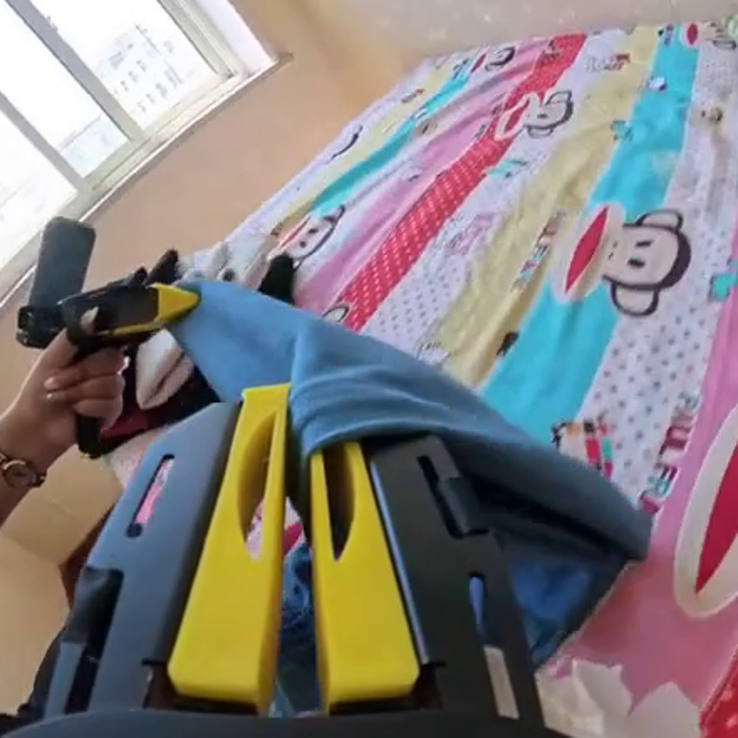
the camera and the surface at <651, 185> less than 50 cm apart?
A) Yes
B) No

B)

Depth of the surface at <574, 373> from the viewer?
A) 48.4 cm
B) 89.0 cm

A)

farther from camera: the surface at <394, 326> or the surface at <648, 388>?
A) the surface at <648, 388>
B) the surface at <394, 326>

B)

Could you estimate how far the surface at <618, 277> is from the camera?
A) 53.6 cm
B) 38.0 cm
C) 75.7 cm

A)

